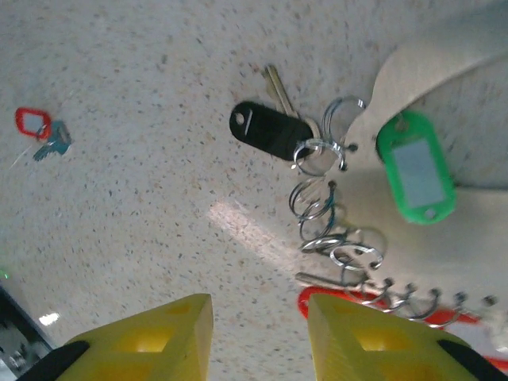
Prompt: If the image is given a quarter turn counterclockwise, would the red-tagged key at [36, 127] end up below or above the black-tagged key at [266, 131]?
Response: below

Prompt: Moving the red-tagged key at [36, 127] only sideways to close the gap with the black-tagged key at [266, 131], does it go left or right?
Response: right

